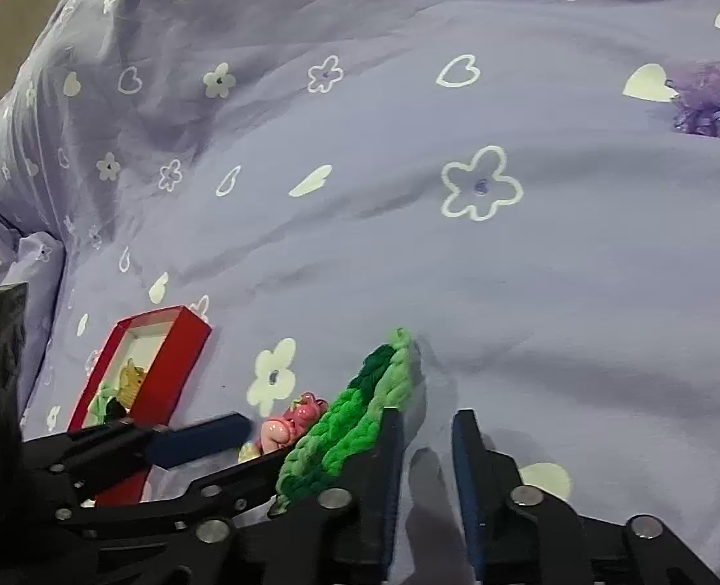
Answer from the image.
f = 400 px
Input: What's the distance to pixel (316,200) from the camera position? Report lengths in cm. Use a full sentence.
Output: In this image, the depth of pixel (316,200) is roughly 27.3 centimeters.
Input: What's the depth to pixel (290,105)? Report lengths in cm. Use a full sentence.
Output: Looking through the camera, pixel (290,105) is about 38.2 centimeters away.
Input: I'd like the distance from the camera to pixel (191,406). Report lengths in cm. Use a full sentence.
Output: From the look of it, pixel (191,406) is 24.2 centimeters from the camera.
Input: i need the depth for pixel (635,27)
Report lengths in cm. Use a full sentence.
Output: In this image, the depth of pixel (635,27) is roughly 19.6 centimeters.
